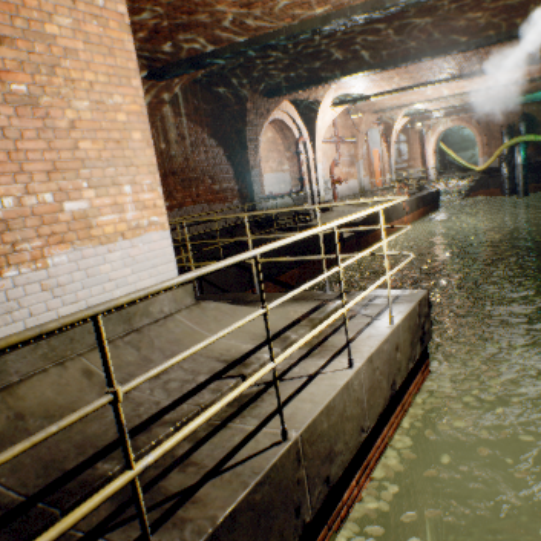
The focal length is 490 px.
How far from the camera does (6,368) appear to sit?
396 cm

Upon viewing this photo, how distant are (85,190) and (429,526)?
19.9 feet

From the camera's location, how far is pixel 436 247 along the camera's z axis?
29.0 meters

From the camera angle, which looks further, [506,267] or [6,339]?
[506,267]

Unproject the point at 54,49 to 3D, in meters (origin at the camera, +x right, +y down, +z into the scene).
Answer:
(-1.93, -1.97, 4.57)

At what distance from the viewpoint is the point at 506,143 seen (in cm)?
3103

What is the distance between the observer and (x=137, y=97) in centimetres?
539

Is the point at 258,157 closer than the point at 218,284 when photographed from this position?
No

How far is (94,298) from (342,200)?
18.8 m

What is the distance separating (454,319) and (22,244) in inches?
783

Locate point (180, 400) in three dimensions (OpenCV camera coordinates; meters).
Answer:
(-0.72, 1.05, 3.96)

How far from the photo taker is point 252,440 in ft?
11.1

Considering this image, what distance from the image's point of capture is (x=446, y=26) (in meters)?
11.2

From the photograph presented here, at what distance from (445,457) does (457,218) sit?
3251cm

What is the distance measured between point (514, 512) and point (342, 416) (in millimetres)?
7565

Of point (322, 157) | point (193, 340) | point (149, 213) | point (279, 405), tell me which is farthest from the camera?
point (322, 157)

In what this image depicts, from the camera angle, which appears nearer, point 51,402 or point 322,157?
point 51,402

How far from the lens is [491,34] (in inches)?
456

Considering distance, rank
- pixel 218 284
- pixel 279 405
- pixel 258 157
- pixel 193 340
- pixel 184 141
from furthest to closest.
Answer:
pixel 258 157 → pixel 184 141 → pixel 218 284 → pixel 193 340 → pixel 279 405

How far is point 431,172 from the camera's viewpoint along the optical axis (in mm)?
36777

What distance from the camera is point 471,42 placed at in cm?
1189

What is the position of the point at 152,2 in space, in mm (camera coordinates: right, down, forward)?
(-1850, -4241, 8000)

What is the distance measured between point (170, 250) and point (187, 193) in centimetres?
818
